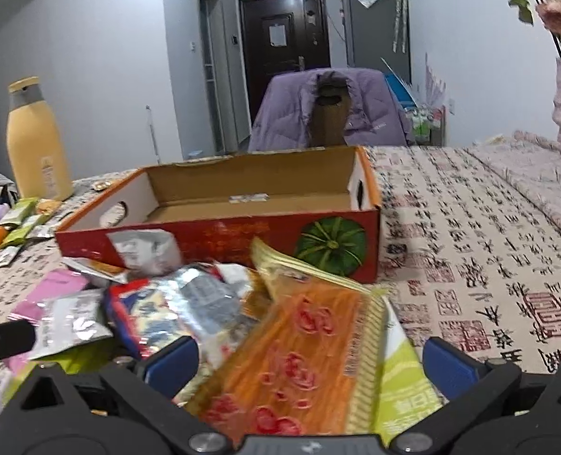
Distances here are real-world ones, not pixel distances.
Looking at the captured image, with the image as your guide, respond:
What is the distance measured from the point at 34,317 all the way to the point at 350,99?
3.909 feet

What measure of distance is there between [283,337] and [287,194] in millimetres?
354

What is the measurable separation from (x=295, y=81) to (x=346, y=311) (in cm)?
123.2

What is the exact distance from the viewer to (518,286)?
9.95 inches

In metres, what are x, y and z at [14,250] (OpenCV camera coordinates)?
(-0.443, 0.025, 0.457)

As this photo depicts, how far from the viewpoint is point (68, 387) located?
66mm

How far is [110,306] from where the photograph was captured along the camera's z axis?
0.228m

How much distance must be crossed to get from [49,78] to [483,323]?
381.6 cm

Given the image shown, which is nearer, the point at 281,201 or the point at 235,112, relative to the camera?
the point at 281,201

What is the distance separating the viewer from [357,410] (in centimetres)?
15.1

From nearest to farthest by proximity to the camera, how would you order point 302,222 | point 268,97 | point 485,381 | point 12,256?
1. point 485,381
2. point 302,222
3. point 12,256
4. point 268,97

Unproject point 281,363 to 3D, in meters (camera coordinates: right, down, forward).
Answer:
(0.000, 0.064, 0.156)

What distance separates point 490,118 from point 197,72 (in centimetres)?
283.4

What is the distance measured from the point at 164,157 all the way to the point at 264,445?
10.304 feet

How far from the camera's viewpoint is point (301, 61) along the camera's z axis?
4455 mm

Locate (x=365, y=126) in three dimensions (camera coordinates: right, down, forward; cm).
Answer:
(30.2, -37.2, 122.0)

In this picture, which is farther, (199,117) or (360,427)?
(199,117)

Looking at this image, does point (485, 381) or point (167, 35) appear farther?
point (167, 35)

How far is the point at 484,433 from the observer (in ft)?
0.157

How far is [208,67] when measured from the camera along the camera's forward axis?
11.884 feet

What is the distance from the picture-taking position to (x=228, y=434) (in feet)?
0.405

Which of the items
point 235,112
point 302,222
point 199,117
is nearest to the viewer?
point 302,222

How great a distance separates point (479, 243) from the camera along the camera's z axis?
0.332 meters
